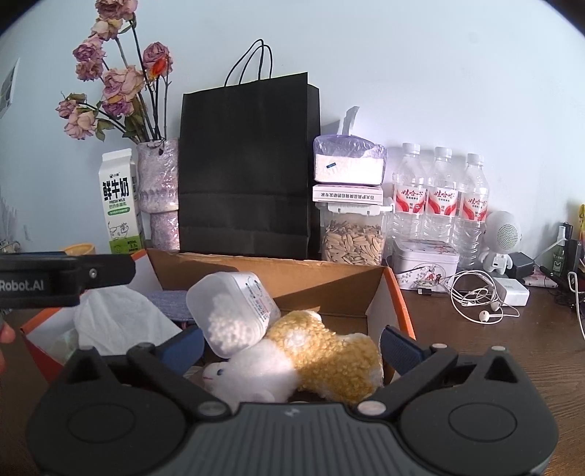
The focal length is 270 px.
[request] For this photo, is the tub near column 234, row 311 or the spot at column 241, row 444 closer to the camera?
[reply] The spot at column 241, row 444.
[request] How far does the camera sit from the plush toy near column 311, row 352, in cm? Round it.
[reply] ~20 centimeters.
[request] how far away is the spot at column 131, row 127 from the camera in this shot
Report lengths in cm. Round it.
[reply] ~44 centimeters.
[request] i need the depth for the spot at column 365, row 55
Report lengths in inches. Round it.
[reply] ~15 inches.
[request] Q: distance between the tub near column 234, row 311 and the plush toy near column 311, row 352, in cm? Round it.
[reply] ~7 centimeters.
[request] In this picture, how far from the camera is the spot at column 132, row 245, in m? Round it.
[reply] ~0.50 meters.
